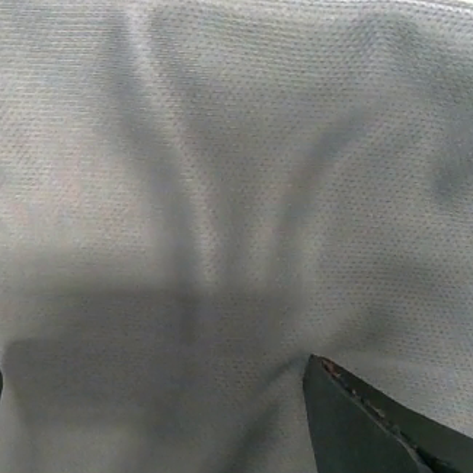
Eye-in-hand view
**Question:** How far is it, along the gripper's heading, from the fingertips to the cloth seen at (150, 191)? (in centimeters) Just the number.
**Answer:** 3

